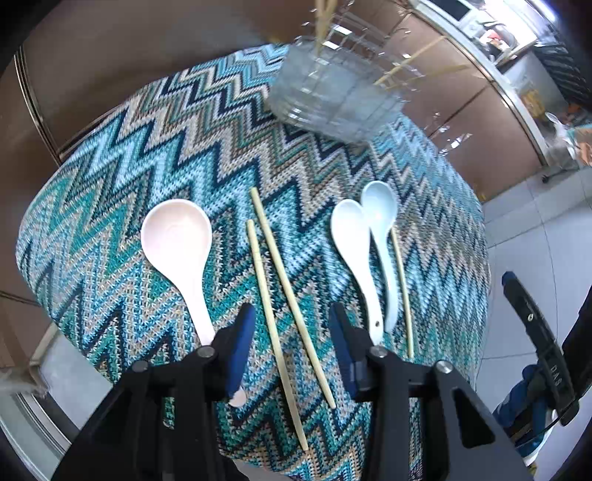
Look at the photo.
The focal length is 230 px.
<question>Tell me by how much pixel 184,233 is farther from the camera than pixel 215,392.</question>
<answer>Depth difference is 7.6 cm.</answer>
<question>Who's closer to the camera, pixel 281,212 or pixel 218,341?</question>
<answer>Pixel 218,341 is the nearer one.</answer>
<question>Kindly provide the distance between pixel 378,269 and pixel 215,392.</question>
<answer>Looks like 18.5 cm.</answer>
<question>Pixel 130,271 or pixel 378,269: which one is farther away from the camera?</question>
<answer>I think pixel 378,269.</answer>
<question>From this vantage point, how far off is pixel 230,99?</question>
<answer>The depth is 21.7 cm.</answer>
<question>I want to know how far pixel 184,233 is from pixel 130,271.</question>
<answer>Around 5.2 cm, point to point.</answer>
